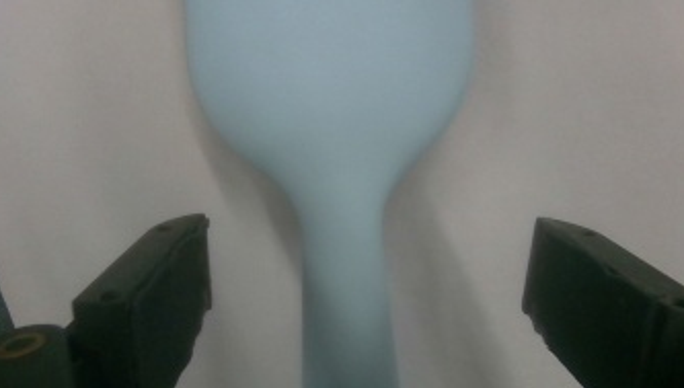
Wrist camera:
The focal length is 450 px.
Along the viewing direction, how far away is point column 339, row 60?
Approximately 0.101m.
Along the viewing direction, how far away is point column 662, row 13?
Approximately 0.149m.
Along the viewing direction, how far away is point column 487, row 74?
Approximately 0.148m.
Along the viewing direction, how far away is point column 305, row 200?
Approximately 0.108m.
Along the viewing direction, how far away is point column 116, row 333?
Approximately 0.062m.
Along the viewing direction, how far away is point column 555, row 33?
Approximately 0.149m.
